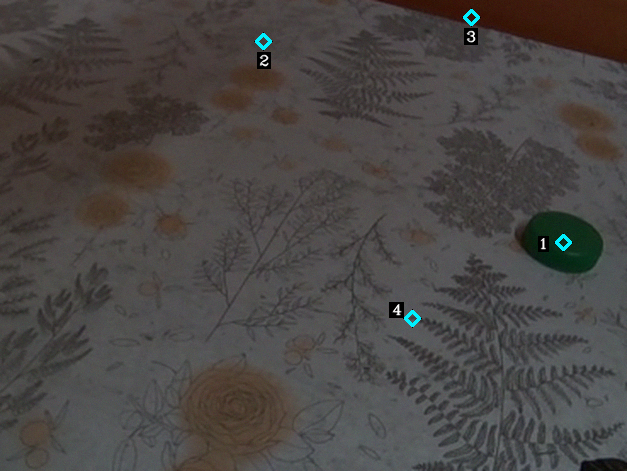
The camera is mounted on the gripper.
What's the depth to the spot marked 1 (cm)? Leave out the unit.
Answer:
36.3
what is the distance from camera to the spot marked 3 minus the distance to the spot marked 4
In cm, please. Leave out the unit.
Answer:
33.9
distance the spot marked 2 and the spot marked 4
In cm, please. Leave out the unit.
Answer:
30.3
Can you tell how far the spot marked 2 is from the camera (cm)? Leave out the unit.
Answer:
53.4
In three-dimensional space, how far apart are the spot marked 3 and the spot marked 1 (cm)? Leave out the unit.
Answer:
36.2
